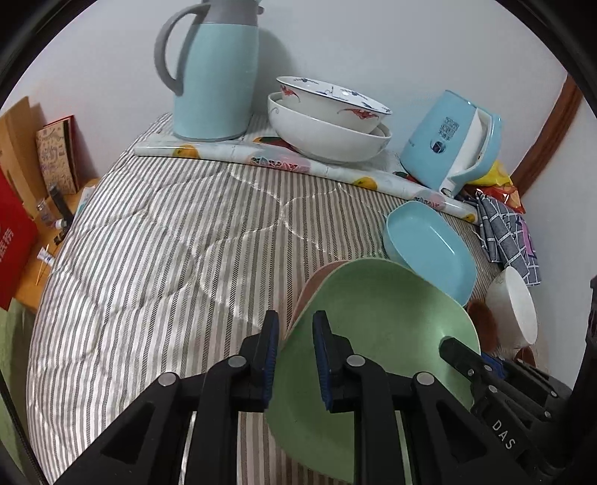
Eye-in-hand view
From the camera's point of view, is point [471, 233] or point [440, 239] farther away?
point [471, 233]
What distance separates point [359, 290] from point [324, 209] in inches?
5.5
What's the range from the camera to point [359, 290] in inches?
6.0
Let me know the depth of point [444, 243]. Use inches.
11.0
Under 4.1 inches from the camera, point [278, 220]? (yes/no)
no
